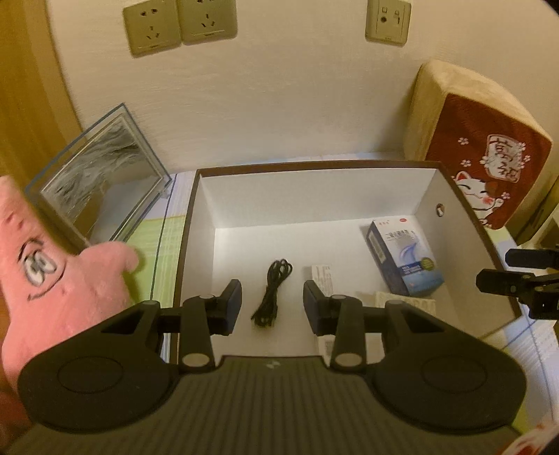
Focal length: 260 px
Find the distance between the brown-rimmed white cardboard box near x=314, y=196 and the camera. (in meters) Just the number.
0.350
What's the camera's distance to the white printed paper slip near x=323, y=277? (in meters) Just the number.
0.298
Of the two, the point at x=320, y=119 and the point at x=319, y=201, which one is farther back?
point at x=320, y=119
Please report the distance between the lens and the point at x=426, y=138. (in meters) Just the number.
0.338
What's the z-distance of the point at x=351, y=315 from the camera? (in meters) Just the number.
0.084
What's the camera's distance to the point at x=208, y=189? (in meters) Just the number.
0.326
